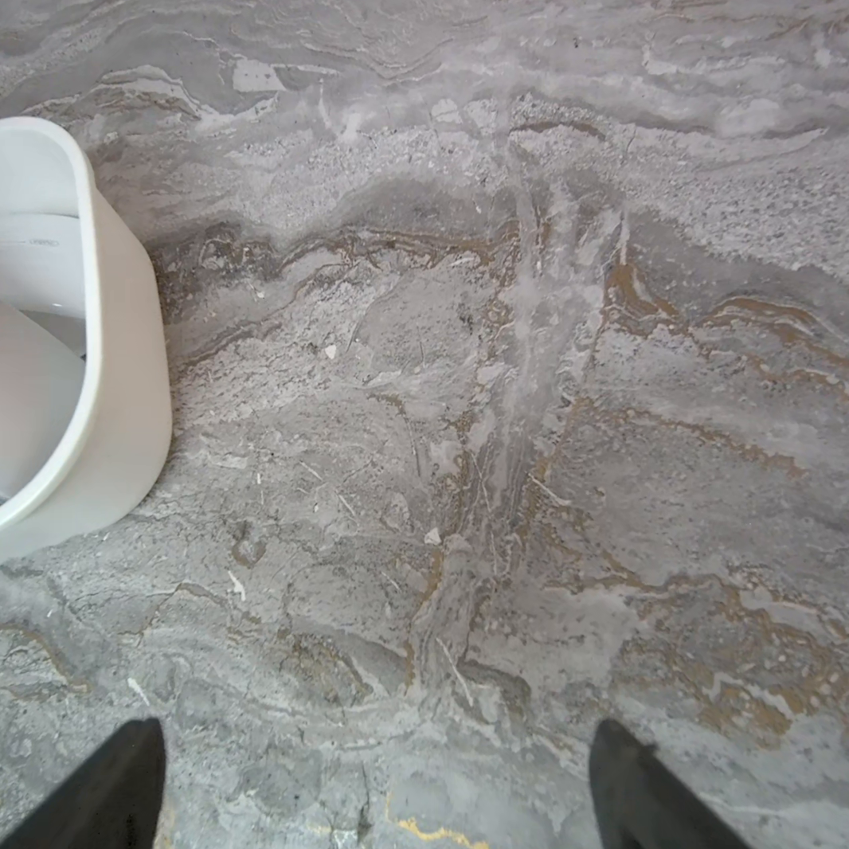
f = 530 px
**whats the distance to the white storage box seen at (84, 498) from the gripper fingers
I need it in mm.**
Roughly 147mm

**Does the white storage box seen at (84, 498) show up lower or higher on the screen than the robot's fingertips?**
Higher

